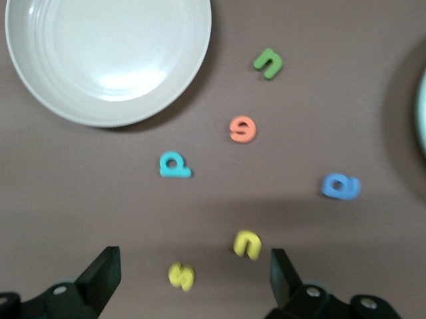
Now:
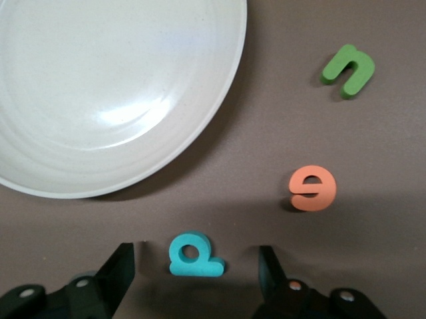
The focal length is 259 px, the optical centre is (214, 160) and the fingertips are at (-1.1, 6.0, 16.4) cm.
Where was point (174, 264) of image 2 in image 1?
[162, 169]
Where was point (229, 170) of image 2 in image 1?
[197, 117]
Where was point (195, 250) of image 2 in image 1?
[175, 162]
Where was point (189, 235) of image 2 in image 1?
[171, 152]
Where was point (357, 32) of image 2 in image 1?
[276, 40]
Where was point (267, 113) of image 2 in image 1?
[221, 85]
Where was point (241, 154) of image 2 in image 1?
[205, 108]
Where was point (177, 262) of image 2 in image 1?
[164, 168]
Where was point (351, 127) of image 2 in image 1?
[267, 97]
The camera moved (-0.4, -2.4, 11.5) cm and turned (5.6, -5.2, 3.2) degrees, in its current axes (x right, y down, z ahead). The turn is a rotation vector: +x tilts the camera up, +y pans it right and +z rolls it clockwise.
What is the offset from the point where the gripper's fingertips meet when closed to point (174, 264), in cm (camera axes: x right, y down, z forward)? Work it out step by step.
Same point in image 1: (162, 169)
Lens distortion: small
Corrected for the turn = (162, 169) rotated by (-5.6, 5.2, -3.2) degrees = (187, 196)
Disparity in y = 196 − 264 = -68 px
Pixels from centre = 196 − 160 = 36 px
Depth = (focal length × move down − pixels from centre × move ahead) ÷ disparity = (259 × (-2.4) − 36 × 11.5) ÷ (-68) = (-621.6 − 414) ÷ (-68) = -1035.6 ÷ (-68) = 15.2 cm
Right of the camera = (x − centre x) × depth ÷ focal length = (174 − 214) × 15.2 ÷ 259 = -2.3 cm
Down from the camera = (y − centre y) × depth ÷ focal length = (264 − 160) × 15.2 ÷ 259 = 6.1 cm
Offset = (right, down, depth) − fingertips = (-2.3, 6.1, 15.2) − (-1.1, 6.0, 16.4) = (-1.2, 0.1, -1.2) cm
Between the fingers? yes
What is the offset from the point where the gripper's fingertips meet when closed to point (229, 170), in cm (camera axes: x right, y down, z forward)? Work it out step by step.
Same point in image 1: (197, 117)
Lens distortion: small
Corrected for the turn = (197, 117) rotated by (-5.6, 5.2, -3.2) degrees = (219, 143)
Disparity in y = 143 − 170 = -27 px
Pixels from centre = 143 − 160 = -17 px
Depth = (focal length × move down − pixels from centre × move ahead) ÷ disparity = (259 × (-2.4) − (-17) × 11.5) ÷ (-27) = (-621.6 − (-195.5)) ÷ (-27) = -426.1 ÷ (-27) = 15.8 cm
Right of the camera = (x − centre x) × depth ÷ focal length = (229 − 214) × 15.8 ÷ 259 = 0.9 cm
Down from the camera = (y − centre y) × depth ÷ focal length = (170 − 160) × 15.8 ÷ 259 = 0.6 cm
Offset = (right, down, depth) − fingertips = (0.9, 0.6, 15.8) − (-1.1, 6.0, 16.4) = (2.0, -5.4, -0.6) cm
Between the fingers? no
